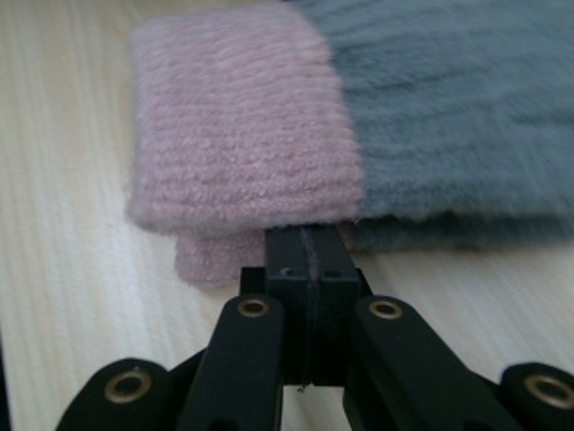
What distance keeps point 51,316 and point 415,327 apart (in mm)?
116

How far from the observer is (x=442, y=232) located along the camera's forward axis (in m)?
0.121

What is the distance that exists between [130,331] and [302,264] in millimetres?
73

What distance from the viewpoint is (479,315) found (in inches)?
4.50

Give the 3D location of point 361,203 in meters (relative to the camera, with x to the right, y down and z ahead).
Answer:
(0.018, -0.003, 0.100)

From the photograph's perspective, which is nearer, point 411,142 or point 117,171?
point 411,142

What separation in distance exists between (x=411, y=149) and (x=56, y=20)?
178 mm

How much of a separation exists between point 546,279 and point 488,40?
79 mm

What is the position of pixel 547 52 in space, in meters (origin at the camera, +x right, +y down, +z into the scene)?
(0.087, -0.054, 0.137)

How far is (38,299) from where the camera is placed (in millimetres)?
126

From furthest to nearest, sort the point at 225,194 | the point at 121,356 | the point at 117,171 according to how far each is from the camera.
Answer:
the point at 117,171 > the point at 121,356 > the point at 225,194

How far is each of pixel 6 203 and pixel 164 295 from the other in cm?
7.7

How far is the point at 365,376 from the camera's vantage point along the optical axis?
2.64 inches

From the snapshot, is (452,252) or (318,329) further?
(452,252)

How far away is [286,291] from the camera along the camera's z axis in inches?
2.88

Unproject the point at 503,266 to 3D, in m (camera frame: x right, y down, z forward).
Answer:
(0.063, 0.015, 0.119)

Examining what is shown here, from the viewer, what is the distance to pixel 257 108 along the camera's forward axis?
104 millimetres

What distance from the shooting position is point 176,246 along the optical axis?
0.412ft

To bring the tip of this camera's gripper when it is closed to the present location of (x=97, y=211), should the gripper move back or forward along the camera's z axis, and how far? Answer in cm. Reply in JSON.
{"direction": "forward", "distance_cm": 2.4}

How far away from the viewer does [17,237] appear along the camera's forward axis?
13.5 centimetres

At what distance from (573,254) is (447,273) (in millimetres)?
36

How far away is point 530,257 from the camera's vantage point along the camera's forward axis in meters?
0.119

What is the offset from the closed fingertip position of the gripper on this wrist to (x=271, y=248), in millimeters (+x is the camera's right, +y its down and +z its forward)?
(-4, 0, -31)

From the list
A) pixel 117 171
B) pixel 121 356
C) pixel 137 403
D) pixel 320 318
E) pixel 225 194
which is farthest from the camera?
pixel 117 171

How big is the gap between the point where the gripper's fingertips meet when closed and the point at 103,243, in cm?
6.7

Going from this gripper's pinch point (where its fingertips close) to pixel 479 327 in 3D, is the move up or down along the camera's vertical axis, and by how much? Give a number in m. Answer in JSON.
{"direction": "down", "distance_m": 0.025}

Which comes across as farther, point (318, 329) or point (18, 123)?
point (18, 123)
